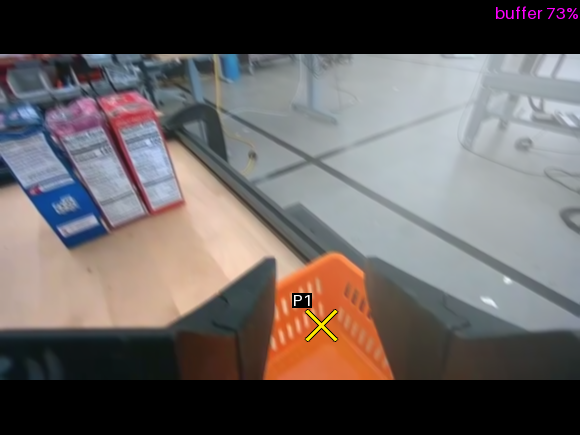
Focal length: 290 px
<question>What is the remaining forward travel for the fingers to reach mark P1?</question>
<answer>About 7.8 centimeters</answer>
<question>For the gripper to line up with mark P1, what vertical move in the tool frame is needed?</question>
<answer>9.3 centimeters down</answer>
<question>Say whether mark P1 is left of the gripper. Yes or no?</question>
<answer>No</answer>
